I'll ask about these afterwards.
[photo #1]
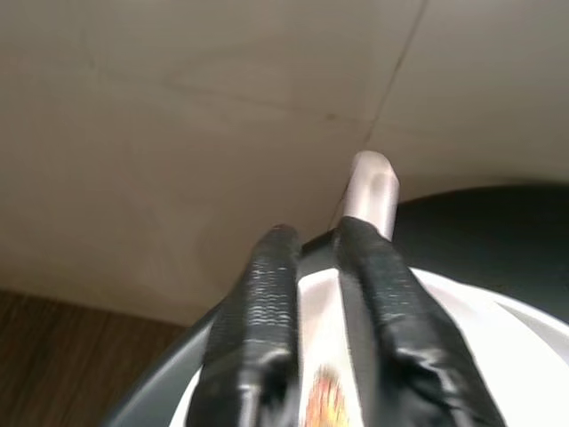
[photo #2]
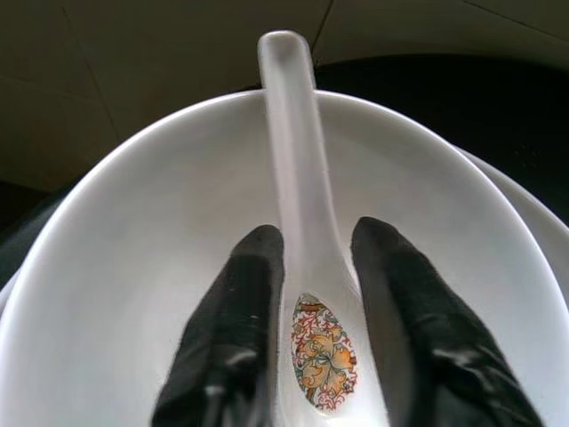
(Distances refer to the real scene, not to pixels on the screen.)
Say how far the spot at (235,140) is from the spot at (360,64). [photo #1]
Approx. 10.9 cm
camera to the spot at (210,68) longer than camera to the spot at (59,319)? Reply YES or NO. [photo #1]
NO
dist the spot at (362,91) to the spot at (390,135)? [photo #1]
Approx. 4.1 cm
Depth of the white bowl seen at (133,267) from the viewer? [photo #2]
Approx. 12.3 cm
